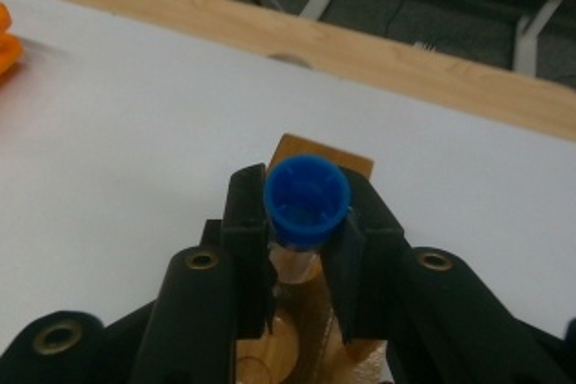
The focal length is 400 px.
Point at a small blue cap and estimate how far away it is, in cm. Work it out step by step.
Position in the image: (317, 174)
Endpoints: (291, 157), (325, 240)
Span in pixels = sqrt((325 - 291)**2 + (240 - 157)**2) = 90 px
Real span ~ 1.9 cm
Distance from the camera = focal length * real span / span in pixels = 400 * 1.9 / 90 = 8.4 cm
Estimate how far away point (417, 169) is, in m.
0.252
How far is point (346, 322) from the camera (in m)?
0.079
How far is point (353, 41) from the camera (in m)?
0.367
